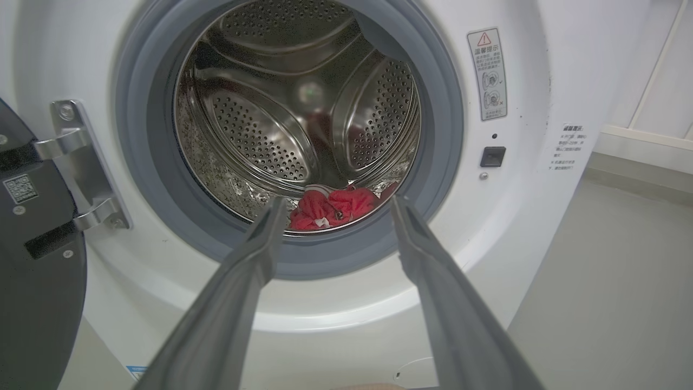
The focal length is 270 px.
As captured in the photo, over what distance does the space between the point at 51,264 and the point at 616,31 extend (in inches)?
21.00

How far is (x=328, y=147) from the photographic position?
0.673m

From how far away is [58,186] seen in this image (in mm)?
233

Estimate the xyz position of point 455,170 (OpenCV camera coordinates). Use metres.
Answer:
(0.121, -0.019, 0.290)

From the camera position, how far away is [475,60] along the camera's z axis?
23.4 centimetres

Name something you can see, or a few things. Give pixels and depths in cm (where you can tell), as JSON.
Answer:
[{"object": "QR code", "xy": [20, 189]}, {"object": "sticker", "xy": [488, 73], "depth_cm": 24.0}]

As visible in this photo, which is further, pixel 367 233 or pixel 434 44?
pixel 367 233

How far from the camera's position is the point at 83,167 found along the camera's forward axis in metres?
0.259

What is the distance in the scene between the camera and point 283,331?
37.4 centimetres

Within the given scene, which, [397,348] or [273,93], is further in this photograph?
[273,93]

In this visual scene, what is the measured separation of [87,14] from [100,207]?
0.179m

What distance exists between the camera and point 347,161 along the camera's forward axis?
2.280 feet

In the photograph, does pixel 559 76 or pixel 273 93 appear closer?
pixel 559 76

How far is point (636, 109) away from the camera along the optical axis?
4.083 ft

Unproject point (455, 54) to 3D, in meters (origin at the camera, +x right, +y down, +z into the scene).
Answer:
(0.098, -0.117, 0.232)

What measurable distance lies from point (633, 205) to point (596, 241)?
40.0cm

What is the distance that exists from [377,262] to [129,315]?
33.7 cm

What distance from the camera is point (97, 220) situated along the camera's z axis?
26.4cm
